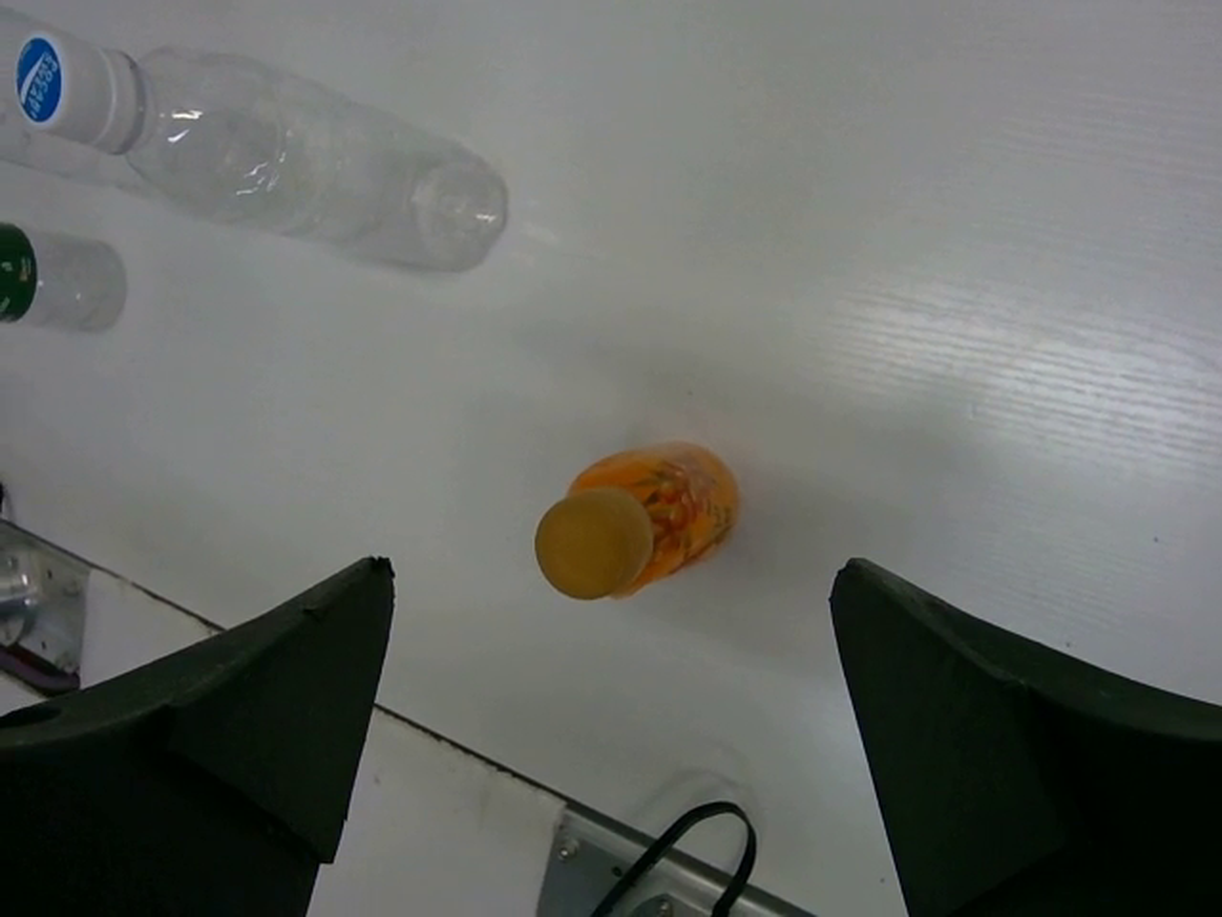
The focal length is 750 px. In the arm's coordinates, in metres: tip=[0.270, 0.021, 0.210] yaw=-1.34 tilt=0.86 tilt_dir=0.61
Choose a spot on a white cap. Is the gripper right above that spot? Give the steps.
White cap: pixel (79, 86)
Where the gripper would land: (804, 480)
Offset right in the picture ~ -0.186 m
Offset up in the picture ~ 0.133 m
Picture right, in the arm's axes = (cos(yaw), sin(yaw)) = (cos(-1.34), sin(-1.34)) = (0.229, -0.973)
Picture up, in the arm's axes = (-sin(yaw), cos(yaw)) = (0.973, 0.229)
Move = offset right * picture right + offset up * picture up = -0.186 * (0.229, -0.973) + 0.133 * (0.973, 0.229) = (0.087, 0.211) m
New position = tip + move = (0.270, 0.021) + (0.087, 0.211) = (0.357, 0.232) m
Distance to move = sqrt(0.087**2 + 0.211**2) = 0.228 m
Lined up (within 0.02 m)? 0.228 >= 0.02, so no
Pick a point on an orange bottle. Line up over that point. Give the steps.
Orange bottle: pixel (652, 511)
Where the gripper would land: (804, 480)
Offset right in the picture ~ -0.045 m
Offset up in the picture ~ -0.006 m
Picture right, in the arm's axes = (cos(yaw), sin(yaw)) = (cos(-1.34), sin(-1.34)) = (0.229, -0.973)
Picture up, in the arm's axes = (-sin(yaw), cos(yaw)) = (0.973, 0.229)
Move = offset right * picture right + offset up * picture up = -0.045 * (0.229, -0.973) + (-0.006) * (0.973, 0.229) = (-0.016, 0.042) m
New position = tip + move = (0.270, 0.021) + (-0.016, 0.042) = (0.254, 0.063) m
Distance to move = sqrt((-0.016)**2 + 0.042**2) = 0.045 m
Lined up already (within 0.02 m)? 0.045 >= 0.02, so no
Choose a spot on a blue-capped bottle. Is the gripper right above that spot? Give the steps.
Blue-capped bottle: pixel (249, 144)
Where the gripper would land: (804, 480)
Offset right in the picture ~ -0.175 m
Offset up in the picture ~ 0.131 m
Picture right, in the arm's axes = (cos(yaw), sin(yaw)) = (cos(-1.34), sin(-1.34)) = (0.229, -0.973)
Picture up, in the arm's axes = (-sin(yaw), cos(yaw)) = (0.973, 0.229)
Move = offset right * picture right + offset up * picture up = -0.175 * (0.229, -0.973) + 0.131 * (0.973, 0.229) = (0.087, 0.200) m
New position = tip + move = (0.270, 0.021) + (0.087, 0.200) = (0.357, 0.221) m
Distance to move = sqrt(0.087**2 + 0.200**2) = 0.218 m
Lined up (within 0.02 m)? 0.218 >= 0.02, so no
